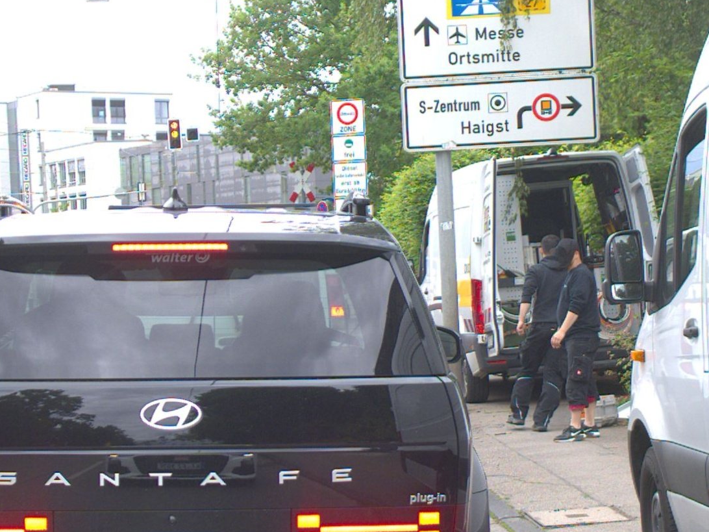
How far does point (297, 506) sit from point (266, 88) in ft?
185

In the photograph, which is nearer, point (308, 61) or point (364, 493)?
point (364, 493)

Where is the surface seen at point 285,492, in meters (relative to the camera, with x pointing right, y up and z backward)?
(-0.19, -0.61, -6.01)

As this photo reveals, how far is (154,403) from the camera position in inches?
233

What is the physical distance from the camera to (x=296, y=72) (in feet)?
207

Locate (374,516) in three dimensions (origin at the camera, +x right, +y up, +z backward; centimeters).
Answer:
(6, -67, -601)

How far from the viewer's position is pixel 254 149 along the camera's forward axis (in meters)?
65.1

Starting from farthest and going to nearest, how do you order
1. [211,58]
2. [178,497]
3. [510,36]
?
[211,58], [510,36], [178,497]

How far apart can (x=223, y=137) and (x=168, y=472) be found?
62515mm

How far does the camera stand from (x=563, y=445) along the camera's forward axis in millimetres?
18741

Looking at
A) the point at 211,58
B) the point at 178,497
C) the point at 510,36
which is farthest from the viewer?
the point at 211,58

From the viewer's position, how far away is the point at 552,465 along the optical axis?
663 inches

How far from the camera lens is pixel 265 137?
63.7 metres

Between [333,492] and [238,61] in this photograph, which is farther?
[238,61]

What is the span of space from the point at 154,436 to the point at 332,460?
1.64 ft

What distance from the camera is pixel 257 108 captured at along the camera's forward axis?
67.6 m

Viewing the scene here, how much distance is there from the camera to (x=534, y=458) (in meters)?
17.7

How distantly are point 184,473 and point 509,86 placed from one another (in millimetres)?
17271

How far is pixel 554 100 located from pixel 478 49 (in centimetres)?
94

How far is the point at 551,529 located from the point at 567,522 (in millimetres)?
109

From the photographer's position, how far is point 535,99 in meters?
22.9

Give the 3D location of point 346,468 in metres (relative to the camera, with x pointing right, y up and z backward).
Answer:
(-0.02, -0.55, -6.06)

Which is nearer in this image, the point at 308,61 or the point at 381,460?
the point at 381,460
